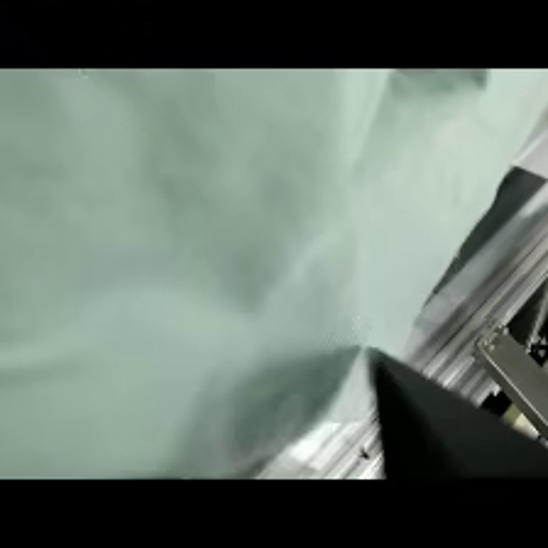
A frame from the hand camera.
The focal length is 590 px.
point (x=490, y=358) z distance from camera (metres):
0.465
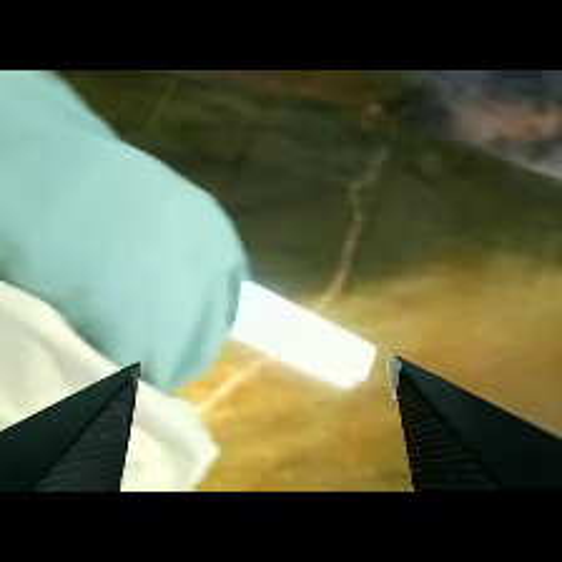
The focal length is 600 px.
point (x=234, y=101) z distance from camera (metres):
0.456
